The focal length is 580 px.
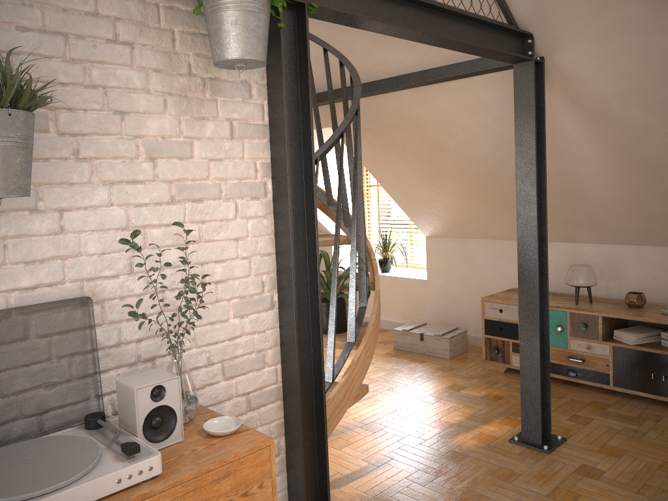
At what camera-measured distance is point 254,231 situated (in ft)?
6.99

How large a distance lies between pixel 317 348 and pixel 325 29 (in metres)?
2.64

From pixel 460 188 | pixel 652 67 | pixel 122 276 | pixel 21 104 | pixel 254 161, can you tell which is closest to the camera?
pixel 21 104

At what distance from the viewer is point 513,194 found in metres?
4.82

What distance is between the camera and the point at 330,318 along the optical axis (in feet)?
8.87

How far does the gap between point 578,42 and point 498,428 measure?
2.48 m

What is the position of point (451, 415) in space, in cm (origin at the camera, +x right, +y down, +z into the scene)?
(84, 135, 412)

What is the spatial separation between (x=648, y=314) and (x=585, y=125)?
1.51 m

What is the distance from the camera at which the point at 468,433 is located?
3.81 metres

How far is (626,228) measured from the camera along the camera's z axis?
454 cm

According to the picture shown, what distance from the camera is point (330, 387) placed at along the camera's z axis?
269 cm

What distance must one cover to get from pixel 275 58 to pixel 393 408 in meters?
3.02

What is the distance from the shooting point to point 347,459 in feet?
11.6

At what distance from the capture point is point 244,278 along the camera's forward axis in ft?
6.91

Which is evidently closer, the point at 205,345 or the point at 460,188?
the point at 205,345

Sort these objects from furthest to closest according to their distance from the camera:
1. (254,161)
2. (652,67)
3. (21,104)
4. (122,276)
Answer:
1. (652,67)
2. (254,161)
3. (122,276)
4. (21,104)

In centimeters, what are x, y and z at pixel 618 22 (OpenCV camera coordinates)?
(151, -108, 307)

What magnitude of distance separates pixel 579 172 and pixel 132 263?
3.46m

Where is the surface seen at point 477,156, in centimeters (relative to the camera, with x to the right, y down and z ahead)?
(114, -55, 460)

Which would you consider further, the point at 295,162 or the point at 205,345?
the point at 295,162

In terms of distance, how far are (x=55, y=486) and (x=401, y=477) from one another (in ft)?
7.85

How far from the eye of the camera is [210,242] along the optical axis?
201cm

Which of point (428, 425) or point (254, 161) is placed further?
point (428, 425)
